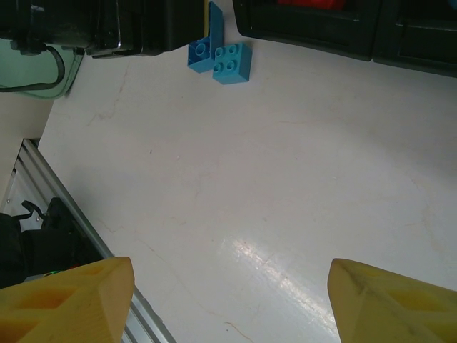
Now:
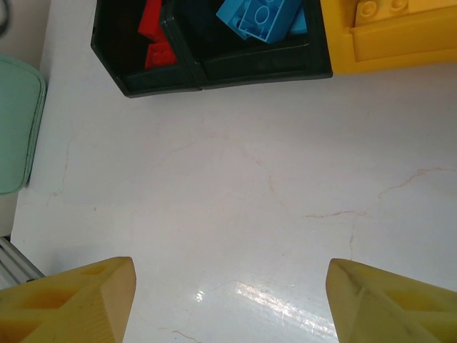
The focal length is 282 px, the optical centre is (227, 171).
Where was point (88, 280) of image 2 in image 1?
on the gripper
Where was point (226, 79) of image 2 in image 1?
[427, 60]
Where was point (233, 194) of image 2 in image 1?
[359, 206]
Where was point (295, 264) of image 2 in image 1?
hidden
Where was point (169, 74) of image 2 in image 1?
[330, 24]
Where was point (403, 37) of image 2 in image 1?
out of view
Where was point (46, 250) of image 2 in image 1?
[80, 174]
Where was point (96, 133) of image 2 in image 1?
[171, 63]
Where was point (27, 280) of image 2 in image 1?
[53, 197]
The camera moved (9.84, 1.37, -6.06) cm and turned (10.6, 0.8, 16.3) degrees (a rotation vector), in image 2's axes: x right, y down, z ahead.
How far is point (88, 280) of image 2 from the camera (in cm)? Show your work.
In image 1: it moves with the camera, so can't triangulate
Depth ≈ 7.4 cm
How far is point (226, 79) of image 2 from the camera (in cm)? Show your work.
In image 1: (427, 60)
Lens distortion: small
Without the rotation = (427, 60) rotated by (-10.6, -0.8, -16.3) degrees = (379, 71)
Parallax in x = 379 - 226 = 153 px
Pixels from centre = 379 - 227 = 152 px
Depth = (focal length × move right - pixels from centre × move ahead) / parallax = (282 × 9.84 - 152 × (-6.06)) / 153 = (2774.88 - (-921.12)) / 153 = 3696 / 153 = 24.2 cm
